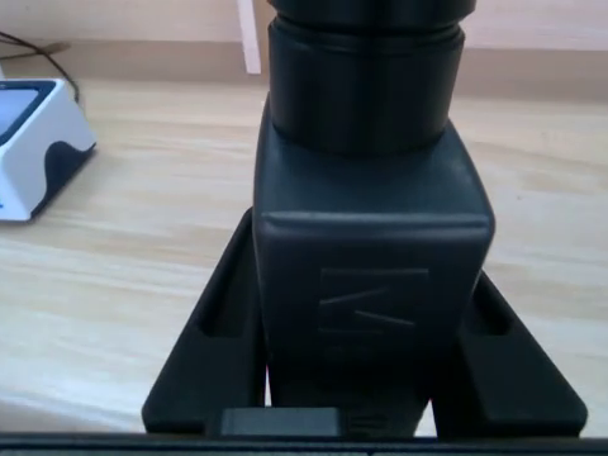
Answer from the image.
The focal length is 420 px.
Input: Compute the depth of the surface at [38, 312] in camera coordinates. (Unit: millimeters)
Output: 273
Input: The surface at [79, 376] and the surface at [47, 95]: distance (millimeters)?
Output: 236
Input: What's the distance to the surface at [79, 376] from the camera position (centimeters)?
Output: 24.0
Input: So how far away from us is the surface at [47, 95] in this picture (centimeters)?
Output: 34.1
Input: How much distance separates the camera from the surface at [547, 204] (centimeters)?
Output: 31.4
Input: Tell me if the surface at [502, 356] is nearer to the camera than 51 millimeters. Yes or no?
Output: No
